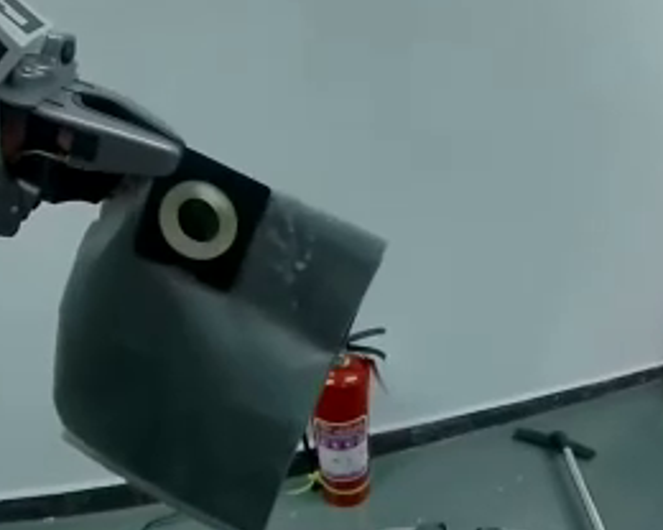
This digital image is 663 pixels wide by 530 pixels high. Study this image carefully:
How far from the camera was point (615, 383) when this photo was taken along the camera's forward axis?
1119mm

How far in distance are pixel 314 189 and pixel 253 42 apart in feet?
0.84

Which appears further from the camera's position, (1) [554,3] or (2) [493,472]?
(2) [493,472]

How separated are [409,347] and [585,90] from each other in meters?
0.71

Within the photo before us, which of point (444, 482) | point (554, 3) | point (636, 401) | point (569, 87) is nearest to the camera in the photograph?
point (554, 3)

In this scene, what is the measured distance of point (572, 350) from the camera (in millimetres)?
999

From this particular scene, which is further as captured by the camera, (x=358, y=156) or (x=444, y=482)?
(x=444, y=482)

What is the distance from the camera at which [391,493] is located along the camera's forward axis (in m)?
0.87

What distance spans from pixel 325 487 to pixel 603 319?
95.5cm

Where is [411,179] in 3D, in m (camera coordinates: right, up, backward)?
(0.145, 0.164, -0.719)

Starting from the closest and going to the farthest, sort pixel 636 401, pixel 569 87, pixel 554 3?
pixel 554 3 → pixel 569 87 → pixel 636 401

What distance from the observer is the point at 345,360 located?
746 millimetres

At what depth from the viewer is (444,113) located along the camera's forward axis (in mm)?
678

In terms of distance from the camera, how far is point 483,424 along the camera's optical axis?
1.03m

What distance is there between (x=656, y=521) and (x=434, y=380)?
30.31 inches

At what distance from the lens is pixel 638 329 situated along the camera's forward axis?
3.403 ft

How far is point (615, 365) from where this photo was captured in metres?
1.09

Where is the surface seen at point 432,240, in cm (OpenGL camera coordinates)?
(20.2, 5.3, -77.6)

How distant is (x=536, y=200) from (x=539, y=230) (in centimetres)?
7.8

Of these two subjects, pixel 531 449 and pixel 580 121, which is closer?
pixel 580 121

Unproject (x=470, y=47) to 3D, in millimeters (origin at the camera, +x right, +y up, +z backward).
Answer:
(224, 402, -634)

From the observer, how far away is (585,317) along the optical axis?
0.95m

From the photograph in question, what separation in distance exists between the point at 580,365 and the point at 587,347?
7.5cm
